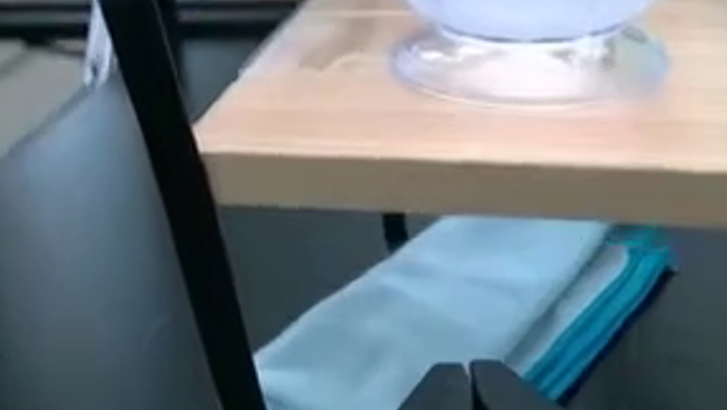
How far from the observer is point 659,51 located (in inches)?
7.89

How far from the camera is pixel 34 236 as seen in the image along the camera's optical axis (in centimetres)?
44.0

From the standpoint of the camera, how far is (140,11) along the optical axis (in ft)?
0.495

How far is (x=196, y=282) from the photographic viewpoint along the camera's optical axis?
0.551ft

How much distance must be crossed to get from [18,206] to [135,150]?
0.086 metres

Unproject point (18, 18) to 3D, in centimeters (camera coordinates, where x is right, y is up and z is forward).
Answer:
(-31.7, 17.0, 76.7)

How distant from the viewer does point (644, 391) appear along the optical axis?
1.050 ft

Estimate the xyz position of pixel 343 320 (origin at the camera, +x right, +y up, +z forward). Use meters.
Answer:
(-0.008, -0.048, 0.340)

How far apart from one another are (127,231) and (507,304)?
212mm

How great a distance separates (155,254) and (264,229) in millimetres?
58

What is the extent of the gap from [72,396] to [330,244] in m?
0.150

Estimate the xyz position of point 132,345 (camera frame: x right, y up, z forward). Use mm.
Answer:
(-100, -62, 356)

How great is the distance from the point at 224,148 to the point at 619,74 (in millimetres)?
90

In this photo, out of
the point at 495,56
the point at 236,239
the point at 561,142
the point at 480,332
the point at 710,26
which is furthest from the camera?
the point at 236,239

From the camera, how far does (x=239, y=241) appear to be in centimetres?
43.0

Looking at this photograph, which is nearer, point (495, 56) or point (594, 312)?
point (495, 56)

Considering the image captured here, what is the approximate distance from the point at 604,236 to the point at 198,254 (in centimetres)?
27.8

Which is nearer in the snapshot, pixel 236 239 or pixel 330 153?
pixel 330 153

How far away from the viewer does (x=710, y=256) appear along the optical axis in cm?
40.2

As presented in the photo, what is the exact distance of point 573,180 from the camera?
0.156 m

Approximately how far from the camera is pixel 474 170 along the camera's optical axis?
15.9cm

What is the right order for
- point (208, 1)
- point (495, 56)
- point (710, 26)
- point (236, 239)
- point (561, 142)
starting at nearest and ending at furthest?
1. point (561, 142)
2. point (495, 56)
3. point (710, 26)
4. point (236, 239)
5. point (208, 1)

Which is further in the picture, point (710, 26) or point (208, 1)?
point (208, 1)
